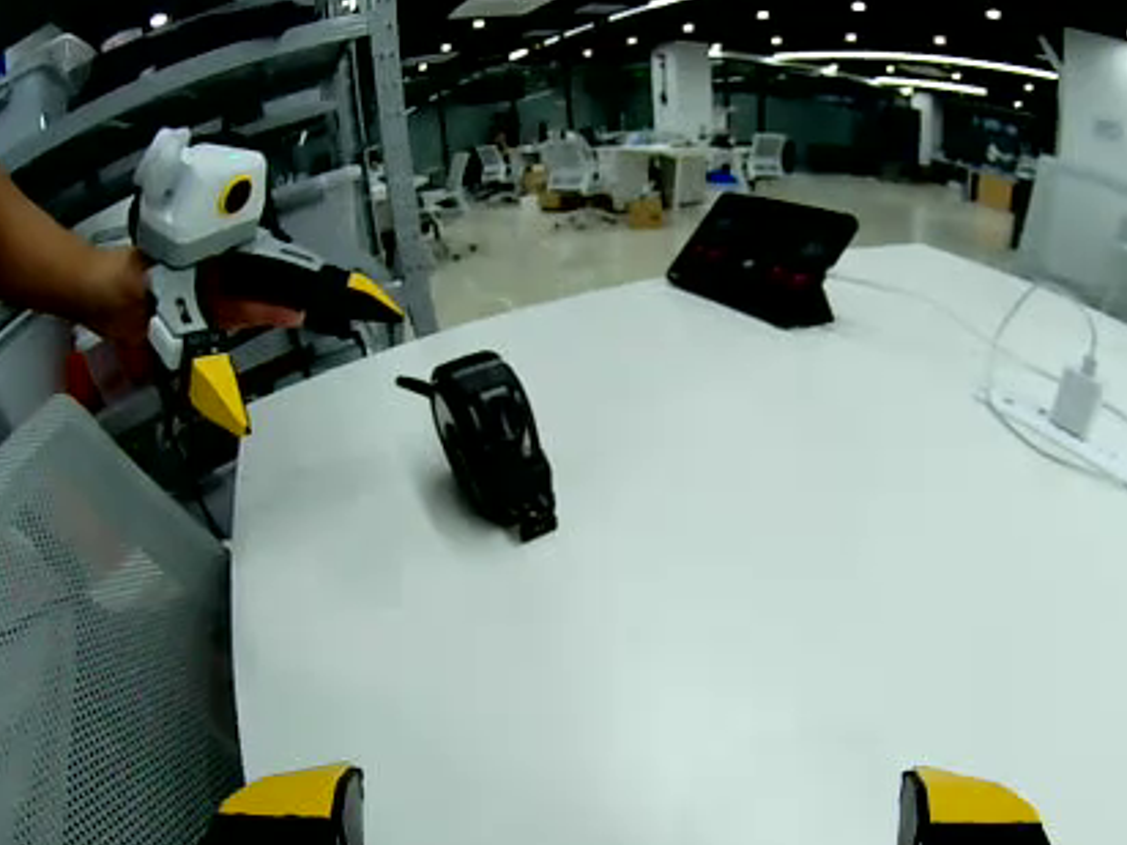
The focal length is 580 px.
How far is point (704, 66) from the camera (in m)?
4.579
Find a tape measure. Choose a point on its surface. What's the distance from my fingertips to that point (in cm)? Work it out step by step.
Where the fingertips would meet: pixel (650, 752), depth ≈ 12.5 cm
Tape measure: pixel (488, 427), depth ≈ 30.3 cm
Forward = object depth − fingertip depth = 30.3 − 12.5 = 17.8 cm
Right of the fingertips ≈ -8.2 cm
Down from the fingertips ≈ -9.4 cm
Straight-line distance = √(forward² + right² + down²) = √(17.8² + (-8.2)² + (-9.4)²) = 21.7 cm
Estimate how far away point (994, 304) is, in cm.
65.1
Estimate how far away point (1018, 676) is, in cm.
21.9
